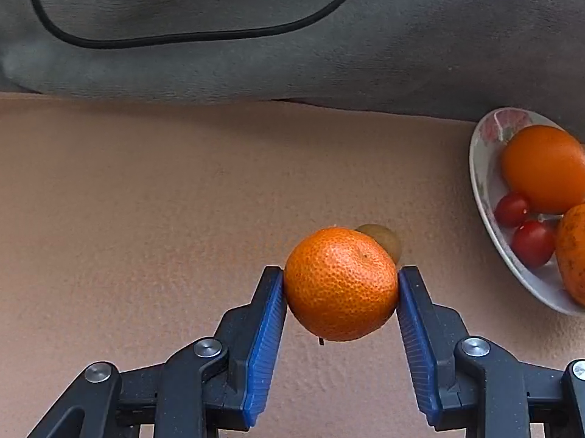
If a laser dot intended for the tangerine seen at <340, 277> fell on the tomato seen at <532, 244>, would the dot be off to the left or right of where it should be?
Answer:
Right
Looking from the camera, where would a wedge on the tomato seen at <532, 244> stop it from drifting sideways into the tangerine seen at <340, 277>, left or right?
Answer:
Left
